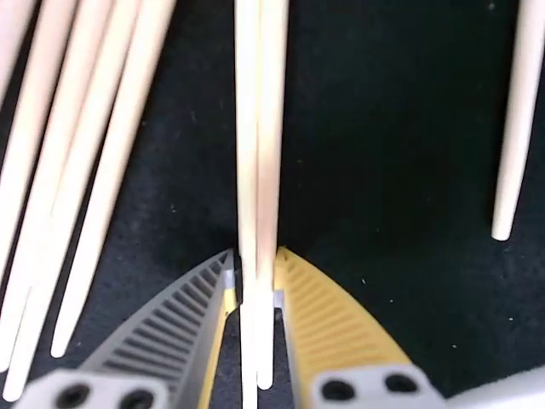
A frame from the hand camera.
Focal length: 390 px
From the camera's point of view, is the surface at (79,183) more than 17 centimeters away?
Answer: nope
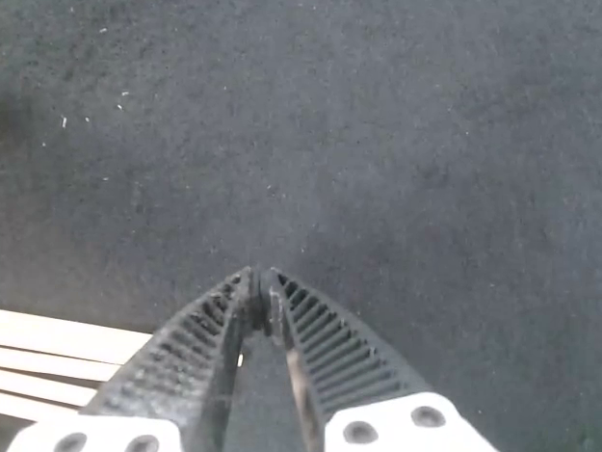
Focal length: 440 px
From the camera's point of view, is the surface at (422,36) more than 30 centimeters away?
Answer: nope
